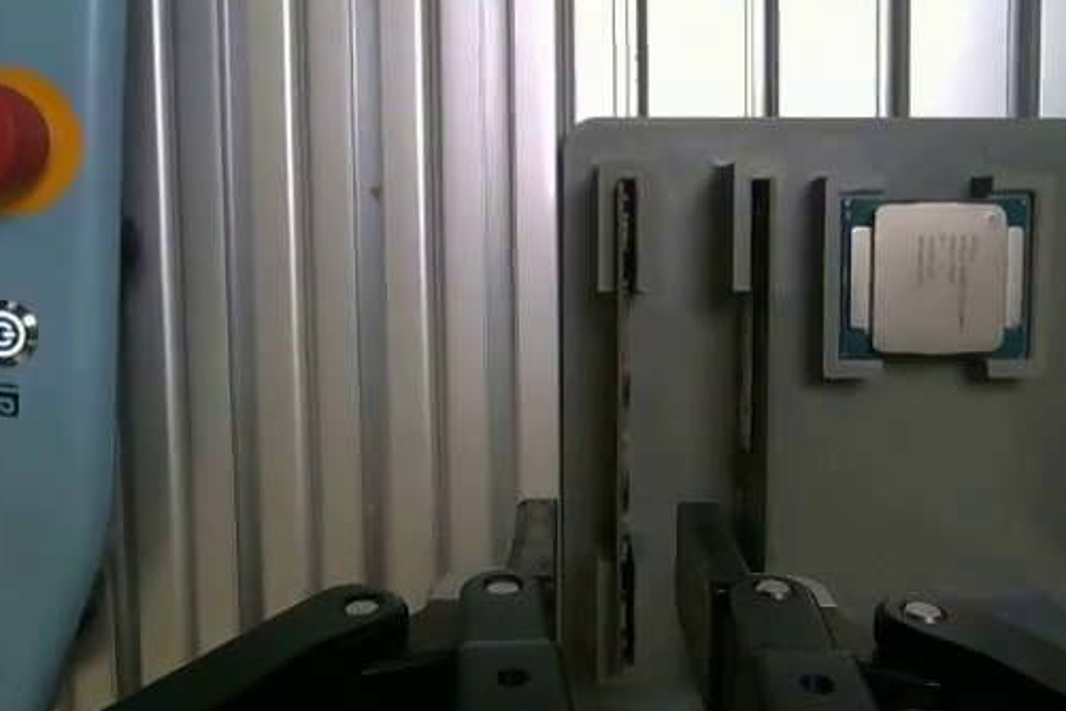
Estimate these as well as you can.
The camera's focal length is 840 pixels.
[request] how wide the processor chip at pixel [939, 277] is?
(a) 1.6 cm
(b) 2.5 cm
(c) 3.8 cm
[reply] (c) 3.8 cm
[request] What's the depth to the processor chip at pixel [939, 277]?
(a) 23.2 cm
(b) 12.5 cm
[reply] (a) 23.2 cm
